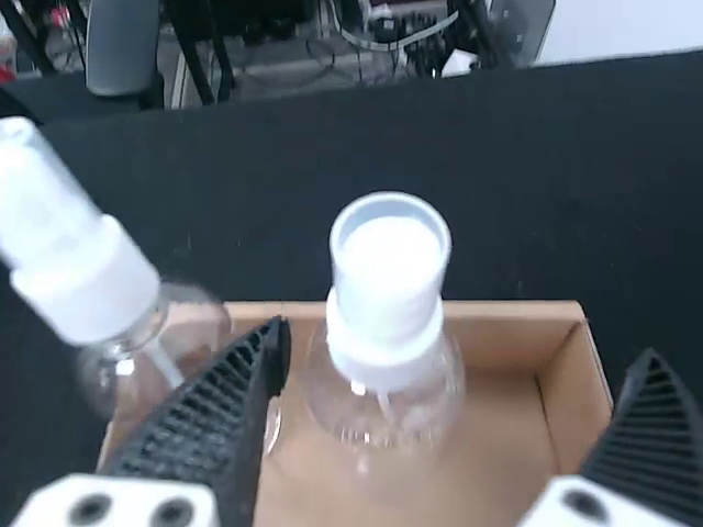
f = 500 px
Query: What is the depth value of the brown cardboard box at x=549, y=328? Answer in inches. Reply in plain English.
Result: 7.7 inches from the camera.
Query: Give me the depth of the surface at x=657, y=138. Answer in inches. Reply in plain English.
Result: Estimated at 11.6 inches.
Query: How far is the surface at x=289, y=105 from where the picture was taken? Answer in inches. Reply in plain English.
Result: Maybe 13.3 inches.
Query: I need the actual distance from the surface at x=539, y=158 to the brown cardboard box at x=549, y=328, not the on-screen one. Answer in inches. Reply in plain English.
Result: 5.4 inches or so.
